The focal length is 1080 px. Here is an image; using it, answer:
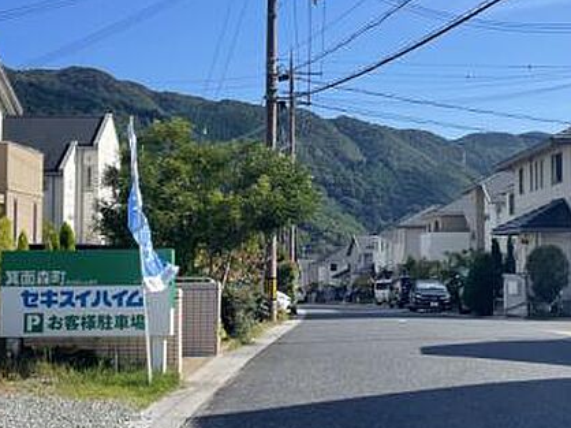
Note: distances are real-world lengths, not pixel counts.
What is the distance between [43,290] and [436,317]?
2275 centimetres

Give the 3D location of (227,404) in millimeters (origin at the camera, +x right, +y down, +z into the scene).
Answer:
(-597, 1963, 11266)

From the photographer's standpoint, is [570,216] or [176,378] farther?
[570,216]

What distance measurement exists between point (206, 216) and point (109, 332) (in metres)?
8.44

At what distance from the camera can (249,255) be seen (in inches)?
953

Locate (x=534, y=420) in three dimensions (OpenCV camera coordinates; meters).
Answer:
(2.17, 1.79, 9.41)

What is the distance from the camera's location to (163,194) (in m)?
21.8

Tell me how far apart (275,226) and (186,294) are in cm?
507

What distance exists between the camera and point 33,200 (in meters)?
31.1

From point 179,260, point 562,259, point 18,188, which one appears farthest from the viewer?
point 562,259

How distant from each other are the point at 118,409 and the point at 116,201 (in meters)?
13.6

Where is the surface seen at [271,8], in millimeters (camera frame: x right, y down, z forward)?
(-393, -5688, 29884)

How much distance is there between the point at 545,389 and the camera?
11.6m

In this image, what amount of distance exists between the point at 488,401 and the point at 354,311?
37360mm

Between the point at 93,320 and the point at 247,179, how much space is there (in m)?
9.63

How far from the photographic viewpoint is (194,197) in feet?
70.7

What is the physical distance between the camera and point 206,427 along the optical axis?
31.9 ft

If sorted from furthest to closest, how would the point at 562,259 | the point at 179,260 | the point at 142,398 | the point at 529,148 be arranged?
the point at 529,148 → the point at 562,259 → the point at 179,260 → the point at 142,398

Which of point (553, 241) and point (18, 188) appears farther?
point (553, 241)

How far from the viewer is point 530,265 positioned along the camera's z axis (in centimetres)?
3644

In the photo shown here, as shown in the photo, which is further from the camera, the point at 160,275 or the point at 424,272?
the point at 424,272

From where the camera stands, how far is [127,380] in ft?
41.9

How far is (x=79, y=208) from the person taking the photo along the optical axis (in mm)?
40709
